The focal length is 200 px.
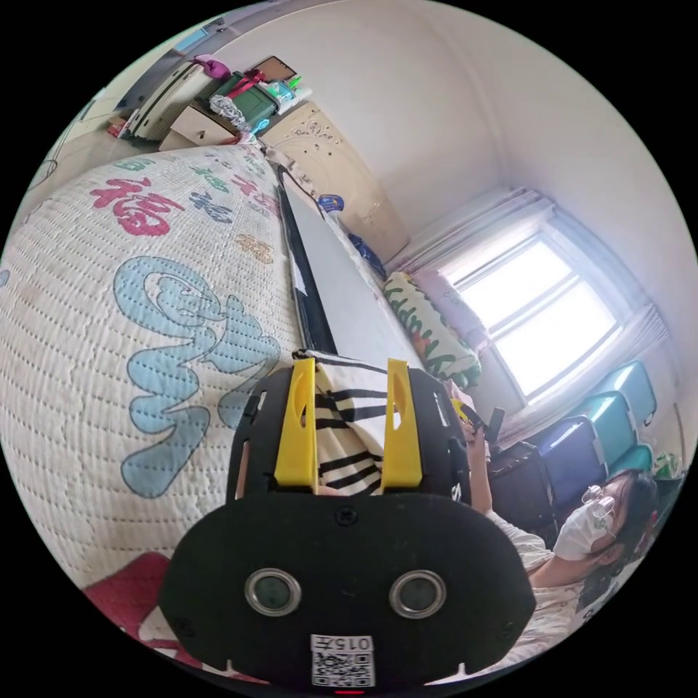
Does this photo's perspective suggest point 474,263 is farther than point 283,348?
Yes

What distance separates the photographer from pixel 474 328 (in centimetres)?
131.5

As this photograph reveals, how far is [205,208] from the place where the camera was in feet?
0.73

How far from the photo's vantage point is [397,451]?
0.07 meters

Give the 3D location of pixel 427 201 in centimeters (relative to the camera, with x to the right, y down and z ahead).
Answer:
(99.5, -204.4, 215.0)

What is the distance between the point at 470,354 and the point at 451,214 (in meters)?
2.31

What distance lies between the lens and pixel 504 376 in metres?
1.52

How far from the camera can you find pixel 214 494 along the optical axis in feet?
0.31

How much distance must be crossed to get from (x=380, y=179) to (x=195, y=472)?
2.76m

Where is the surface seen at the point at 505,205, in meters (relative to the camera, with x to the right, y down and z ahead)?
(1.983, -1.942, 1.740)

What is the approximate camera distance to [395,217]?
7.405 feet

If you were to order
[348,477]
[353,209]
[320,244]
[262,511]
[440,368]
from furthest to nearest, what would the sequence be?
[353,209] > [440,368] > [320,244] > [348,477] > [262,511]

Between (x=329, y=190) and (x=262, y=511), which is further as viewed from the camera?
(x=329, y=190)

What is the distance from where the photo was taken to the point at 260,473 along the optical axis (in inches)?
2.40

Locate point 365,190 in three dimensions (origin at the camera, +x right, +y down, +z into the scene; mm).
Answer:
(149, -1878, 1866)

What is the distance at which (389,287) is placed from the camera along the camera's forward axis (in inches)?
65.87

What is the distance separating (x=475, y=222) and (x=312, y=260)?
103.08 inches

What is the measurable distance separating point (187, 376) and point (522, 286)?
9.338 feet

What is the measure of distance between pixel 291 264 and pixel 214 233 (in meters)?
0.15

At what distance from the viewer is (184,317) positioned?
0.446 feet

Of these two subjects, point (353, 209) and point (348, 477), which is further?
point (353, 209)

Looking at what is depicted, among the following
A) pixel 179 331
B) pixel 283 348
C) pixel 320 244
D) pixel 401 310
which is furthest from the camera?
pixel 401 310

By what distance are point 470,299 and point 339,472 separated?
261.9 cm
